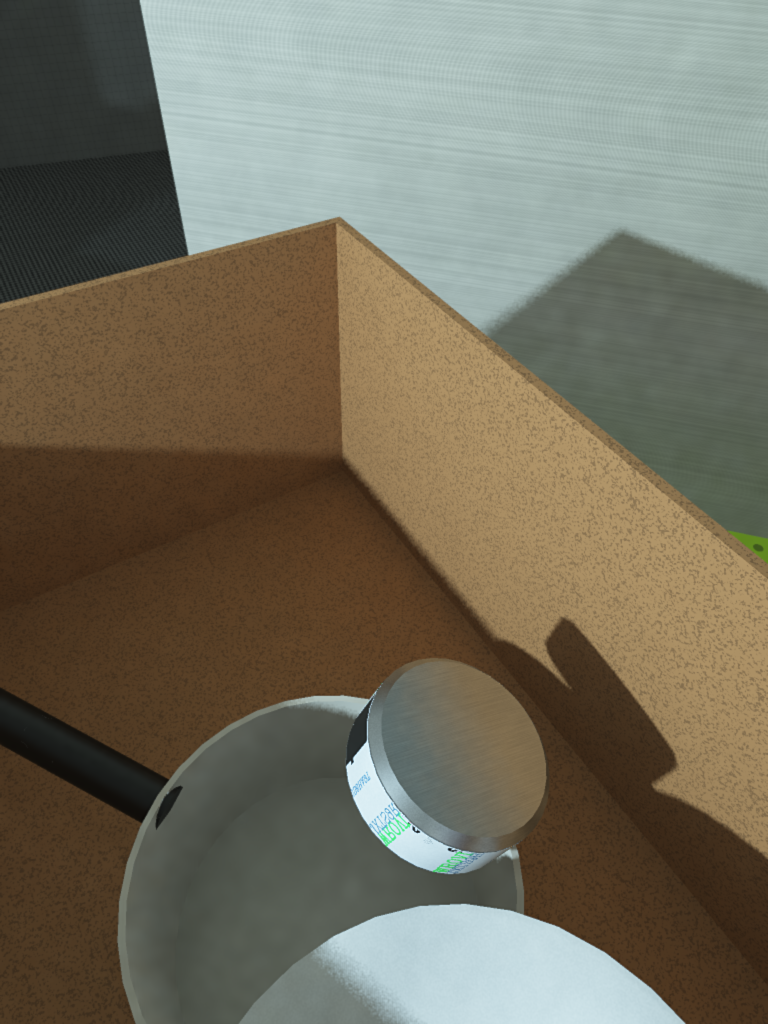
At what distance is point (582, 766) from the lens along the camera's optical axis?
17.14 inches

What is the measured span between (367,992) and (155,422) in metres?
0.345

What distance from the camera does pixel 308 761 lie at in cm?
40.3

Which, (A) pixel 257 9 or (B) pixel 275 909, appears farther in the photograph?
(A) pixel 257 9

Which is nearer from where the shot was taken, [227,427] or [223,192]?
[227,427]

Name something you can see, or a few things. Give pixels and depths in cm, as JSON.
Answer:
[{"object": "can", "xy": [446, 766], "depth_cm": 28.7}]

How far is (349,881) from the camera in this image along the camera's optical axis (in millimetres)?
385

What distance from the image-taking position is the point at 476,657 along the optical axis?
1.591 feet

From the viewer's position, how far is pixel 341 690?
466 millimetres

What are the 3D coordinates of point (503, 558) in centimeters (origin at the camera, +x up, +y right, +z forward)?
(-2.8, 7.2, 42.5)

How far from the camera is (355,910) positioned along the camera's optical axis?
376 mm

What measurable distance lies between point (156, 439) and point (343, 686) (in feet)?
0.680

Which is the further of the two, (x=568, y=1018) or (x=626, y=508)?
(x=626, y=508)

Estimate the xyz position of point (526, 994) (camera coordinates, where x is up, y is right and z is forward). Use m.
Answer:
(-0.173, 0.051, 0.255)

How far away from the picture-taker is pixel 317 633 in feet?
1.624

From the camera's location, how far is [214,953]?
36.1cm

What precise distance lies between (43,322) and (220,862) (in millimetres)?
311

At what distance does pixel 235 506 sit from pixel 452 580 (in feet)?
0.605
